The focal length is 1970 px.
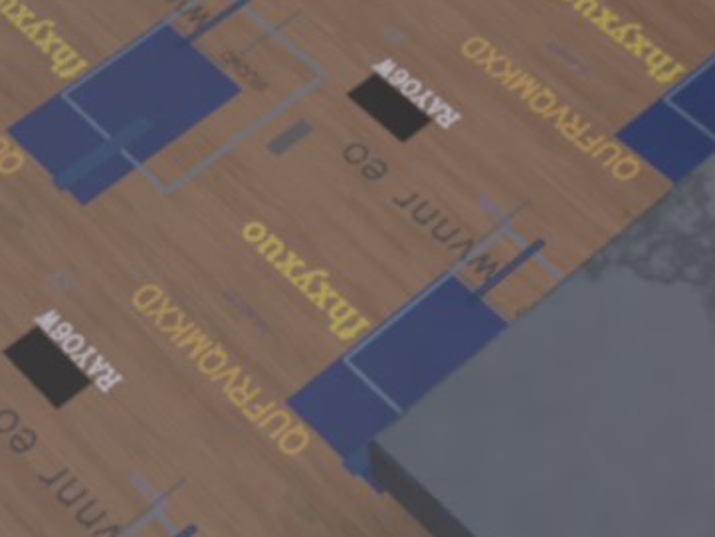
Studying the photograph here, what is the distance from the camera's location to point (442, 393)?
2.262 feet

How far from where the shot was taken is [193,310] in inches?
58.74

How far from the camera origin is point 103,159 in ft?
5.16

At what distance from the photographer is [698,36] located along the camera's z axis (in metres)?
1.61

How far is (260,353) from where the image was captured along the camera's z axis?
57.79 inches
